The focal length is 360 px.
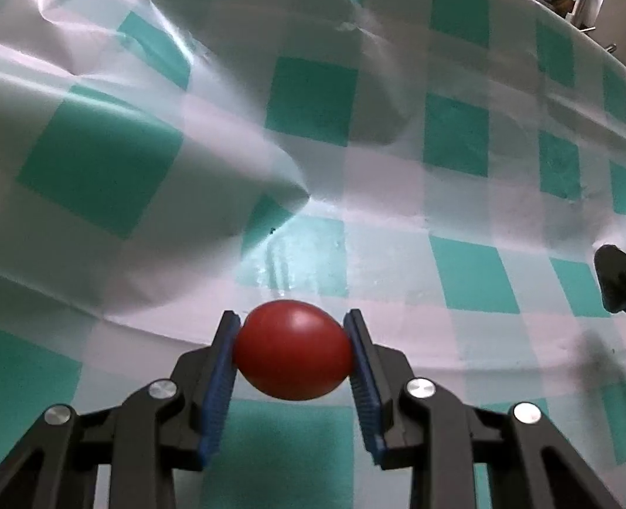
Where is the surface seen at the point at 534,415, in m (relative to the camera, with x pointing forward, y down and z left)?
(0.067, 0.038, -0.052)

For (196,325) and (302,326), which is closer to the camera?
(302,326)

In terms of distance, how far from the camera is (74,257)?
0.125 meters

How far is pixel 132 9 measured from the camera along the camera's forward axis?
176mm

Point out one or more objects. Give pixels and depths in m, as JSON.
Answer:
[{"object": "wrinkled checked plastic tablecloth", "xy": [412, 211], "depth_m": 0.232}, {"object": "small red tomato", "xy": [292, 349], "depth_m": 0.102}]

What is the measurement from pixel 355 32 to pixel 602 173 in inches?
11.09

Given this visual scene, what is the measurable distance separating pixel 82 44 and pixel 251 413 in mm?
186

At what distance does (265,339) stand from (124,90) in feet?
0.426

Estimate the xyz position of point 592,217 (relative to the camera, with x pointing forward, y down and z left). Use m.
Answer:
(0.265, -0.030, -0.265)

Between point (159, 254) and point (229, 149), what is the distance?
0.216ft

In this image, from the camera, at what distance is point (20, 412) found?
0.096 metres

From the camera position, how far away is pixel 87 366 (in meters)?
0.121

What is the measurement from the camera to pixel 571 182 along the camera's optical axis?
265mm

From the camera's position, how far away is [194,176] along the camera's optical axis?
16.1 cm

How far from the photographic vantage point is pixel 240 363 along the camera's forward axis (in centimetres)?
10.6

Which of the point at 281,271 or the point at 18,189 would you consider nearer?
the point at 18,189

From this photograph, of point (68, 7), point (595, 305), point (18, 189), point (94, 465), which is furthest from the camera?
point (595, 305)

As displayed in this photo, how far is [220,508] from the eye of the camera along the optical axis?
0.333 ft
